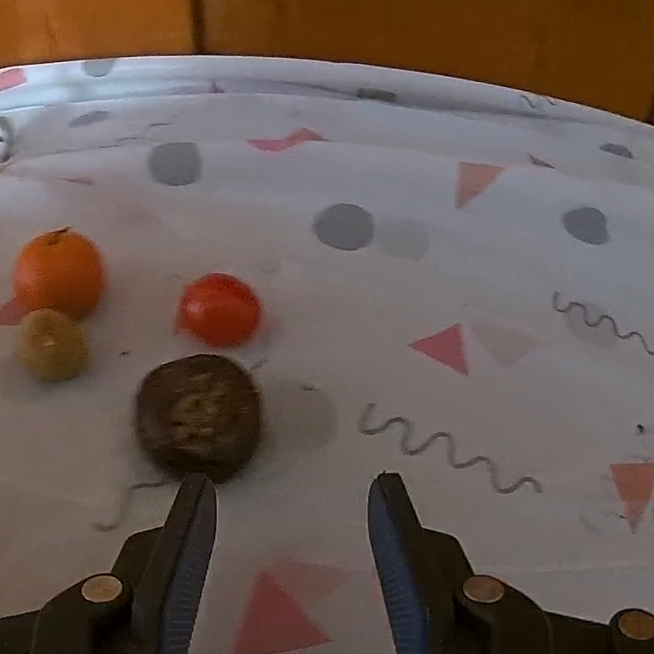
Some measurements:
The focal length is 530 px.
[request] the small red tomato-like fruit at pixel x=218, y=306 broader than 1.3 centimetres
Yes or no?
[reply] yes
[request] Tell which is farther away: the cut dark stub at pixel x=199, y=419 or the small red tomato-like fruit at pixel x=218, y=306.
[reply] small red tomato-like fruit
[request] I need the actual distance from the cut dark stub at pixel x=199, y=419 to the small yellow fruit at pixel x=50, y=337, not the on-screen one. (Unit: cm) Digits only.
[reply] 6.7
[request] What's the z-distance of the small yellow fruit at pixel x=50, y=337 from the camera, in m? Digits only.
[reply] 0.175
